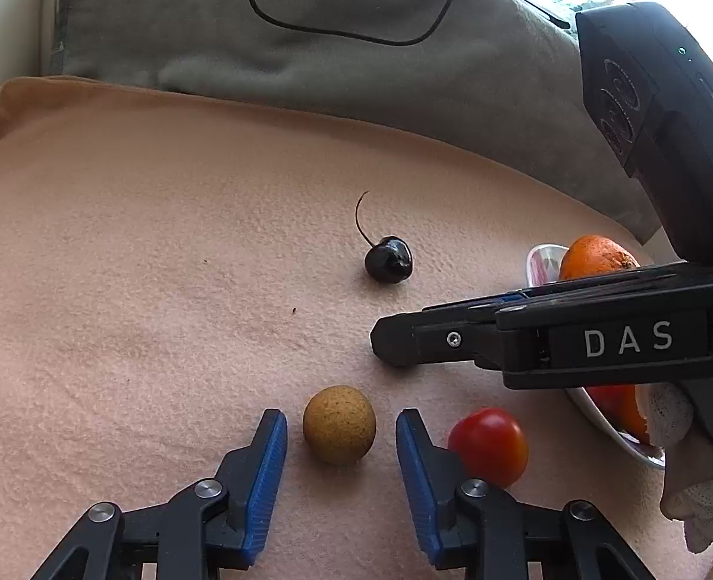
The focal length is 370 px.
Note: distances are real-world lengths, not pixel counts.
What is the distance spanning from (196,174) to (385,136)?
17.6cm

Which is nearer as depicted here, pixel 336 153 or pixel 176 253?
pixel 176 253

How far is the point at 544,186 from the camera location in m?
0.390

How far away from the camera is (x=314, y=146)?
0.895 feet

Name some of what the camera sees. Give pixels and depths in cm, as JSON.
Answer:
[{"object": "red tomato", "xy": [489, 446], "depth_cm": 11.5}, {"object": "grey cushion", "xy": [349, 49], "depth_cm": 25.3}, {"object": "peach cloth", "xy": [112, 299], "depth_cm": 13.2}, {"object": "small tan round fruit", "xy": [339, 433], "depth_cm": 10.9}]

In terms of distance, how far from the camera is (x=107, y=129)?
215 mm

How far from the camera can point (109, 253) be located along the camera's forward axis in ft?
0.483

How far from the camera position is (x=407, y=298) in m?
0.192

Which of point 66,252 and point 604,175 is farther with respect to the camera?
point 604,175

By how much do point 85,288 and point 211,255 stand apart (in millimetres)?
64

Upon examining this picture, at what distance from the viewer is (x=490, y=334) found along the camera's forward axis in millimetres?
102

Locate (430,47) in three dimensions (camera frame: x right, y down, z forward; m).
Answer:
(0.063, -0.205, 0.254)

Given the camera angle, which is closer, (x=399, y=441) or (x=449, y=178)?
(x=399, y=441)

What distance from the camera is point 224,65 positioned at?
25.3cm

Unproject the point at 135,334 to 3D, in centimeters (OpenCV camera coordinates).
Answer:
(-8.8, 1.6, 12.6)

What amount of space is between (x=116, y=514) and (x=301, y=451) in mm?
71

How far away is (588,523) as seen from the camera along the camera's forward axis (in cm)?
5.6

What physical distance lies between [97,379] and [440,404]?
140 mm
